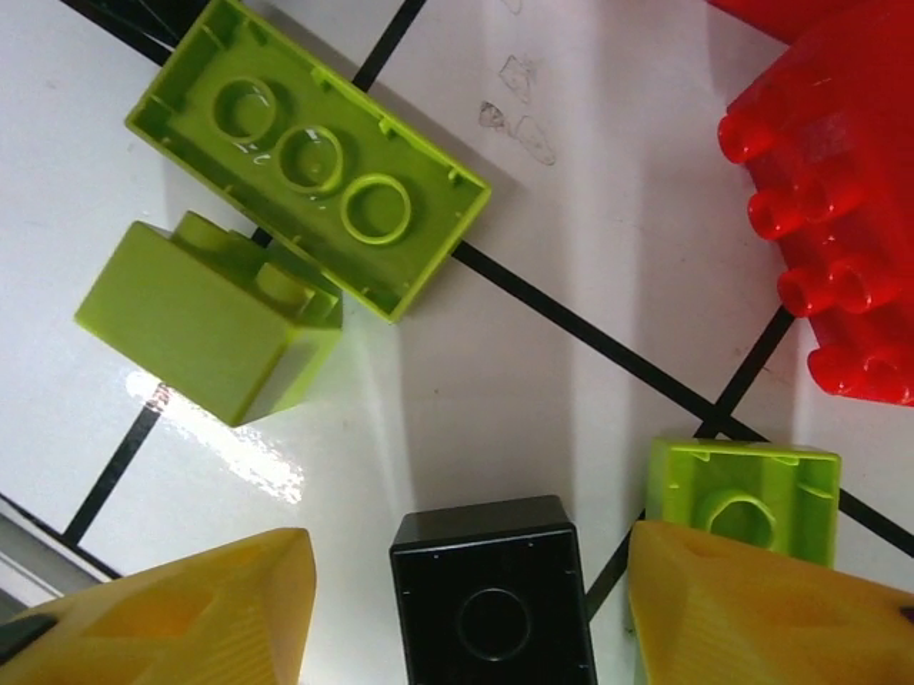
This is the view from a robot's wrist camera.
In image terms, which way, right or left, should the gripper shift to go from the red brick @ <836, 257> over to the small black brick @ <493, 600>? Return JSON.
Answer: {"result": "left"}
Rotate the picture so its left edge becomes the top. Is the red brick @ <836, 257> now below or above the small black brick @ <493, 600>? Return JSON.
Answer: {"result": "below"}
